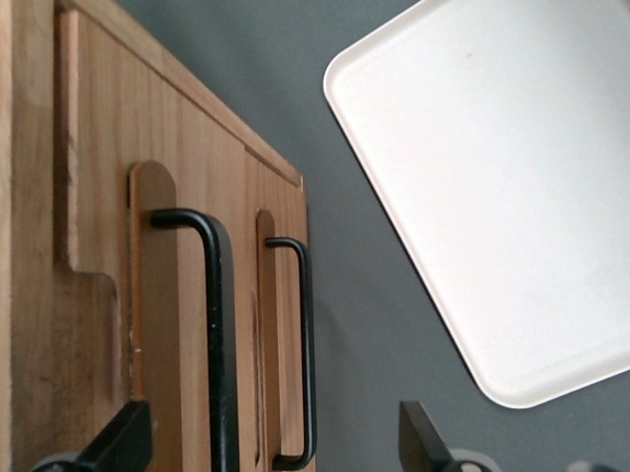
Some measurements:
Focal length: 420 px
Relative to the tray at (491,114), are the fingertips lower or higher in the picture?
lower
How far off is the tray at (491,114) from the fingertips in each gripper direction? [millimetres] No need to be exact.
right by 192, then up by 162, then forward by 266
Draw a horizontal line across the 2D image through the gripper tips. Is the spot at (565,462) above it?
no
